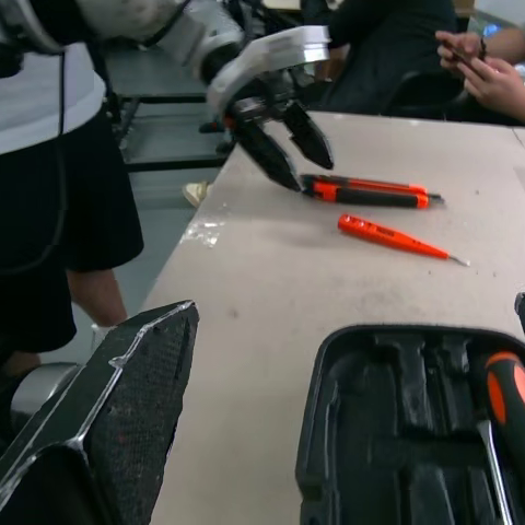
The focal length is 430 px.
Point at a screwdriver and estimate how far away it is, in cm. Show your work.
Position in the image: (357, 226)
Opposite edges: (339, 221), (469, 264)
Apparent size = sqrt((469 - 339)^2 + (264 - 221)^2) = 137 px
True size: about 11.8 cm
Distance = focal length * true size / apparent size = 430 * 11.8 / 137 = 37.0 cm
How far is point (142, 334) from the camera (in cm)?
7.4
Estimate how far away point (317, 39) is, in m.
0.30
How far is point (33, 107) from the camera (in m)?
0.48
